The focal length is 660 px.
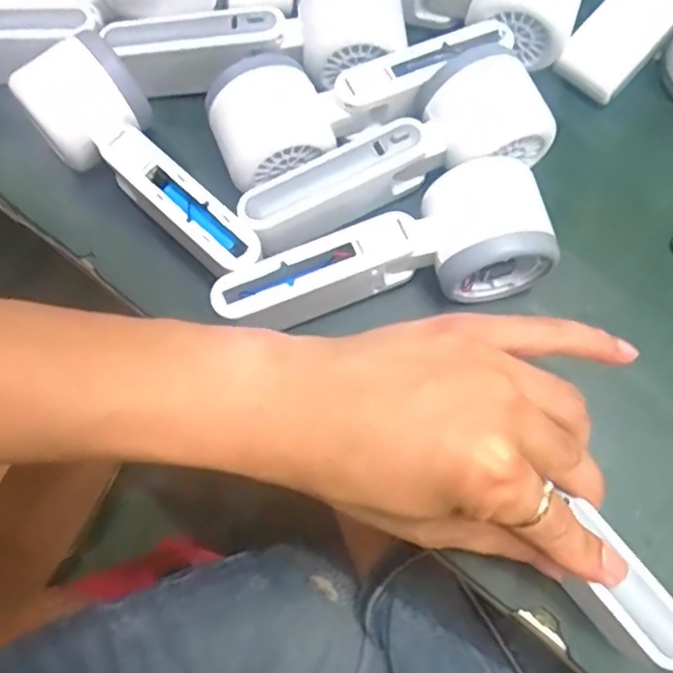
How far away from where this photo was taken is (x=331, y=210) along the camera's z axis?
33.9cm

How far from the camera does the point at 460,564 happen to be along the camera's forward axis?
315mm

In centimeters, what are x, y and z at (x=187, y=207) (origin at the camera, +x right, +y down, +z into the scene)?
(-7.4, -6.4, 33.0)

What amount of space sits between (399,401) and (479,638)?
0.226m

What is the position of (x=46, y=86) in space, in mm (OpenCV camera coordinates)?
(-150, -129, 343)

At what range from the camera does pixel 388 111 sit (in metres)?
0.355

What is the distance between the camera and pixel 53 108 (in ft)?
1.118

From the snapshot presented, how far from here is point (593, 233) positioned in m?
0.367

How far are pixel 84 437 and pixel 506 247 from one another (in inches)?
7.79

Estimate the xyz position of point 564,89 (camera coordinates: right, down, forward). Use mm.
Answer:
(137, -149, 399)

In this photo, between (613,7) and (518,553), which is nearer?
(518,553)

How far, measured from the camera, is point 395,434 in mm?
235

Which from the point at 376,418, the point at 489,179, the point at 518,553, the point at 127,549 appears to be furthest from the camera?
the point at 127,549

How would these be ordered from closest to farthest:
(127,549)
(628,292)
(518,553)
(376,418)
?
(376,418) → (518,553) → (628,292) → (127,549)

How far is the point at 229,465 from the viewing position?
0.245 m

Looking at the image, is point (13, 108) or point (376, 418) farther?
point (13, 108)

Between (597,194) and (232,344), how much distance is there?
239mm

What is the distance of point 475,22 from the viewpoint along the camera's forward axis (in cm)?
36.6

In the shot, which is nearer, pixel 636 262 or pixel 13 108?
pixel 636 262

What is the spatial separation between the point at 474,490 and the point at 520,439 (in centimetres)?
2.8

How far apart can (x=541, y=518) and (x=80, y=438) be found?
6.70 inches

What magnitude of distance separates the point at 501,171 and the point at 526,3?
10.8cm

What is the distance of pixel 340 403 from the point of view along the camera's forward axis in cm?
24.5
